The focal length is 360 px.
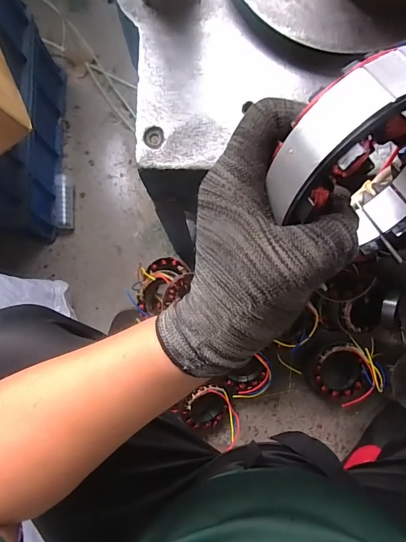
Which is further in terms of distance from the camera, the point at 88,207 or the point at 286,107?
the point at 88,207

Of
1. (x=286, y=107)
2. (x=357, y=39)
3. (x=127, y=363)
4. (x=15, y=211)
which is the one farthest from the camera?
(x=15, y=211)

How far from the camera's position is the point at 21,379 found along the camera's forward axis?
0.781 feet

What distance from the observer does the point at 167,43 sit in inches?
16.63

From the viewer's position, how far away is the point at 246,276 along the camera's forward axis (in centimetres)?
18.1

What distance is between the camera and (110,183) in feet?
2.75

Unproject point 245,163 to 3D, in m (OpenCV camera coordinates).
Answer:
(0.022, -0.050, 0.193)

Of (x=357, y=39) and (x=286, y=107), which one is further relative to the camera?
(x=357, y=39)

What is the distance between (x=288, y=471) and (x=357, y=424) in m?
0.48

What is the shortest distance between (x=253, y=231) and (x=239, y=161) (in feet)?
0.12

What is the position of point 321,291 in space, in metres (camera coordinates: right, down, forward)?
(0.211, 0.044, 0.638)

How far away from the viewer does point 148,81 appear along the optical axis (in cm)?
41.8

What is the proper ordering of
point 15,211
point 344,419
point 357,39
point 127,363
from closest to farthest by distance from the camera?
point 127,363
point 357,39
point 15,211
point 344,419

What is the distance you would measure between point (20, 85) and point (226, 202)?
70.8cm

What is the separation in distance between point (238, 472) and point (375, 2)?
484 millimetres

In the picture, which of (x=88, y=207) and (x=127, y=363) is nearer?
(x=127, y=363)

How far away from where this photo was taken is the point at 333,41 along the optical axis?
39.6 cm

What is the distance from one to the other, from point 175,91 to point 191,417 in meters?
0.59

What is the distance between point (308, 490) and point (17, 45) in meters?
0.85

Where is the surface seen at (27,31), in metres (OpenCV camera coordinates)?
(-0.319, -0.418, 0.765)

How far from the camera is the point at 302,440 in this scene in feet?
1.43

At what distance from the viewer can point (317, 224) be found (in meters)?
0.18

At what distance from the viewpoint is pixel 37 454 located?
0.21 metres
